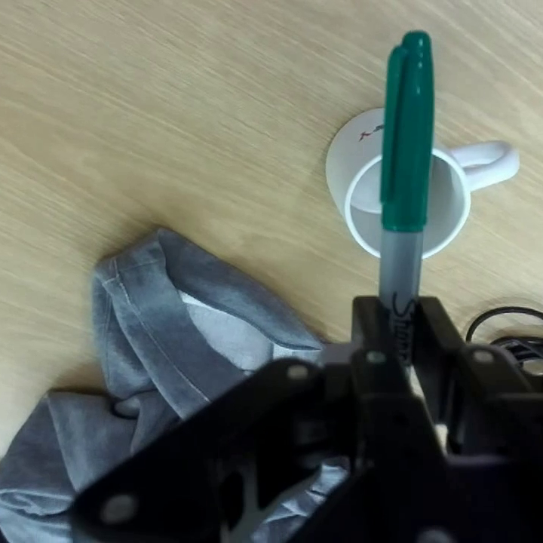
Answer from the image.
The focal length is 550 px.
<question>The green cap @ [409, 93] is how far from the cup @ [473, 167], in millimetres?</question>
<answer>Roughly 271 millimetres.</answer>
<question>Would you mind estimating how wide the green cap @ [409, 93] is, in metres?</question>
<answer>Roughly 0.013 metres.</answer>
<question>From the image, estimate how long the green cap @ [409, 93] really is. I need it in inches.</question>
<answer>Roughly 2.1 inches.</answer>
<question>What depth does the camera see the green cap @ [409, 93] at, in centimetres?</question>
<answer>Roughly 14.7 centimetres.</answer>
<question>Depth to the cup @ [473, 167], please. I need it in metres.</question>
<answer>Roughly 0.399 metres.</answer>
